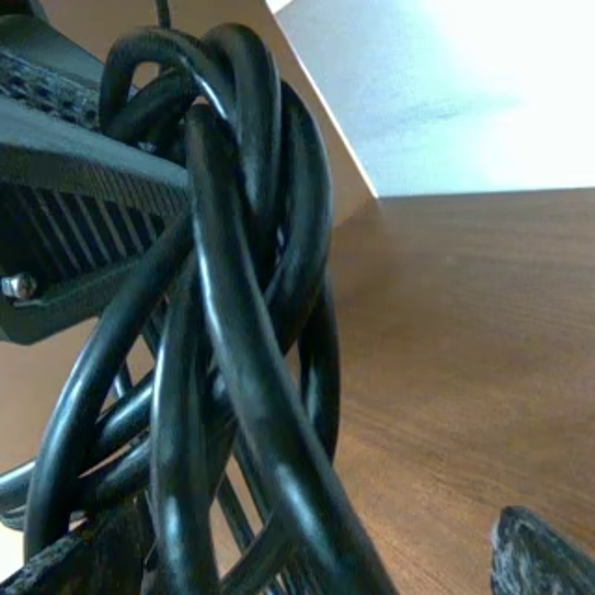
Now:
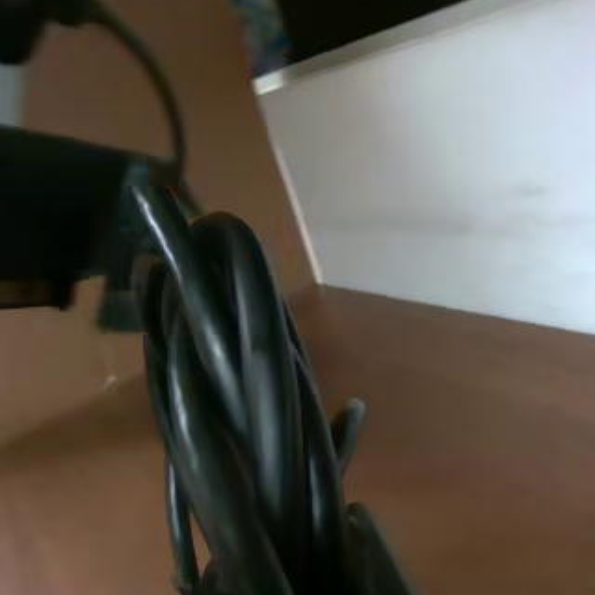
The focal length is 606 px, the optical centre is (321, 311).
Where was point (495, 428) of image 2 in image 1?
[578, 300]
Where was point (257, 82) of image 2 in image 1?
[270, 1]
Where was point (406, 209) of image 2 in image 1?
[446, 95]
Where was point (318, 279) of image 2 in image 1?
[374, 193]
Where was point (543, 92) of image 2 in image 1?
out of view
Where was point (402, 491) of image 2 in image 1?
[489, 381]
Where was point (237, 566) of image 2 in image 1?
on the gripper
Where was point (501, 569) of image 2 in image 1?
out of view
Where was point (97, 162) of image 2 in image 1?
moved
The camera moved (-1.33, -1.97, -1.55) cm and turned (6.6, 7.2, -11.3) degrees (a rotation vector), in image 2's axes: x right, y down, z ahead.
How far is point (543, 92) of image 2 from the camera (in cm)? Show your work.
In image 1: out of view, so can't triangulate
Depth: about 63.2 cm
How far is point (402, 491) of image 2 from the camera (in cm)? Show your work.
In image 1: (489, 381)
Lens distortion: small
Corrected for the turn = (489, 381) rotated by (-6.6, -7.2, 11.3) degrees = (389, 474)
Parallax in y = 474 - 491 = -17 px
Pixels from centre = 474 - 311 = 163 px
Depth = (focal length * move down - pixels from centre * move ahead) / parallax = (606 * (-1.97) - 163 * (-1.55)) / (-17) = (-1193.82 - (-252.65)) / (-17) = -941.17 / (-17) = 55.4 cm
